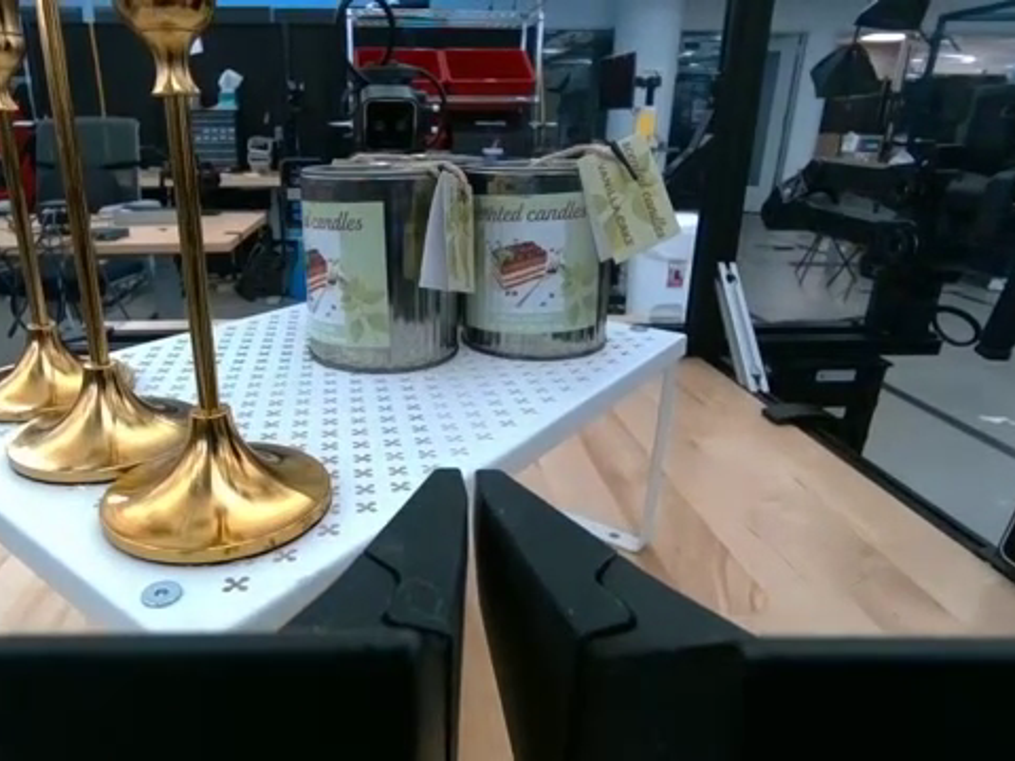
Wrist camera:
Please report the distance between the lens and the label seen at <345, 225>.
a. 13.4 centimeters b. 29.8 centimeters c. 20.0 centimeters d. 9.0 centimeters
b. 29.8 centimeters
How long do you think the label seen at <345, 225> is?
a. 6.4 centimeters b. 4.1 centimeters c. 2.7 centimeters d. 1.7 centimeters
a. 6.4 centimeters
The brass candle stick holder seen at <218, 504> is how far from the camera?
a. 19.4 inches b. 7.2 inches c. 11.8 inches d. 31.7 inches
b. 7.2 inches
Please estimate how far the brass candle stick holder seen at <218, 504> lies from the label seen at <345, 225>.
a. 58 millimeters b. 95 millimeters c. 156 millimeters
c. 156 millimeters
